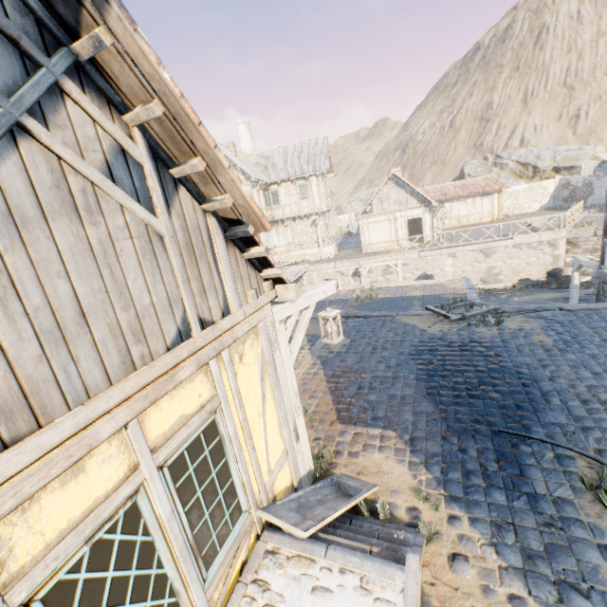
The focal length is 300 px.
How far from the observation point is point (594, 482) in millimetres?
3971

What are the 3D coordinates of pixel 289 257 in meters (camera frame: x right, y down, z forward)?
(-1.25, -4.17, 27.50)

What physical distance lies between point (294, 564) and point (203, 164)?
149 inches

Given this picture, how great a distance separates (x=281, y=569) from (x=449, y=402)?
4.33m

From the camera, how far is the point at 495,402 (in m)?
5.71

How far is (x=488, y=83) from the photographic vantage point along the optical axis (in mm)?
67250

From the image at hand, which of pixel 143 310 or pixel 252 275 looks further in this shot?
pixel 252 275

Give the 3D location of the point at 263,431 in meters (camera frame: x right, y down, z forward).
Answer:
(-0.47, 1.48, 3.52)

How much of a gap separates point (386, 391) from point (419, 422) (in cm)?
116

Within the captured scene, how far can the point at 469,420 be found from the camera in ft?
17.7

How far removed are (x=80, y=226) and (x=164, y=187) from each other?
0.80m

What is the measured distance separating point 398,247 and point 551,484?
22.9 meters

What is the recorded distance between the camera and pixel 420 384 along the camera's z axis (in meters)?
6.67

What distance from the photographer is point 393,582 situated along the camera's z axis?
8.81 feet

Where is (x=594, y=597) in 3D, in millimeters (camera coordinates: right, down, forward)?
(2800, 2828, 2924)

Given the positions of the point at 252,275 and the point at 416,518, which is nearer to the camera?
the point at 252,275

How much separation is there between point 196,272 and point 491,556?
4405mm

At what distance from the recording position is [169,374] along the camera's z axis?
7.58 ft

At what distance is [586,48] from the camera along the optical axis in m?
54.6

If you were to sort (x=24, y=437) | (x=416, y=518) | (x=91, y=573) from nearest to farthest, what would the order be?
(x=24, y=437)
(x=91, y=573)
(x=416, y=518)

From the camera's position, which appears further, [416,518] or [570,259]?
[570,259]

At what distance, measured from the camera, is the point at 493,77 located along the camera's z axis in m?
67.2

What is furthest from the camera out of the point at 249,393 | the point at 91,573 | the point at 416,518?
the point at 416,518
